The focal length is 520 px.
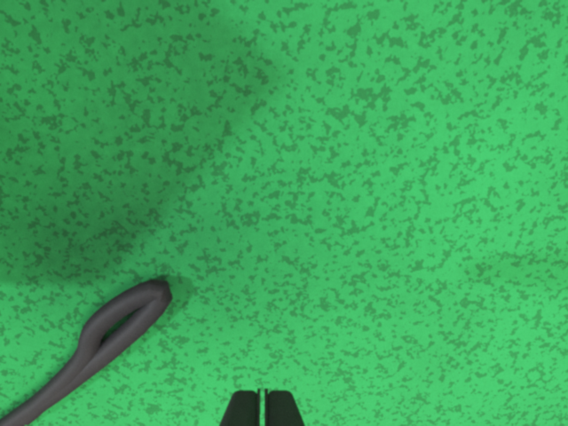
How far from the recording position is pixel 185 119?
0.118m

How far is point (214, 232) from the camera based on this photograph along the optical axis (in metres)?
0.132

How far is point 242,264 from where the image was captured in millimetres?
137

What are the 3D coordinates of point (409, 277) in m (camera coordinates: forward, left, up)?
(0.142, -0.034, -0.017)

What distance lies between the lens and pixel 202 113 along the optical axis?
0.387 feet

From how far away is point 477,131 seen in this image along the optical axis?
12.3 cm

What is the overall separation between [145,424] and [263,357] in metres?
0.045

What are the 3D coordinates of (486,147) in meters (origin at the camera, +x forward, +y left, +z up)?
(0.125, -0.049, 0.016)

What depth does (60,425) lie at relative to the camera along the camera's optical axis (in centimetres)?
16.1

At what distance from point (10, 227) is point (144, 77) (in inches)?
2.06

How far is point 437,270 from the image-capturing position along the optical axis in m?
0.141

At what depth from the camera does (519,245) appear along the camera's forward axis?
13.9 centimetres

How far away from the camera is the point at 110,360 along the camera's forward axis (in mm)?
143

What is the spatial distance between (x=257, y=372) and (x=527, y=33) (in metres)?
0.113

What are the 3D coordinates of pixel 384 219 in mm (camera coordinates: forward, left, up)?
(133, -26, -2)
